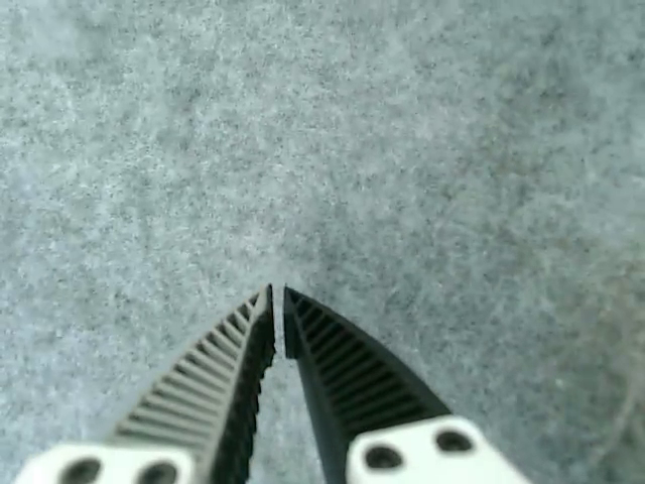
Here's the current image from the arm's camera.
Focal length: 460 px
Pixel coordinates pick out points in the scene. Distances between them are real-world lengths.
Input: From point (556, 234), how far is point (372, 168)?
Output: Approximately 69 mm.
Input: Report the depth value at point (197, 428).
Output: Approximately 82 mm.
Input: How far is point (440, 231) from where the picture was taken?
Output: Approximately 167 mm.
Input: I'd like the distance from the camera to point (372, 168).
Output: Approximately 174 mm.
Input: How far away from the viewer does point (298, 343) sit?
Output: Approximately 112 mm.
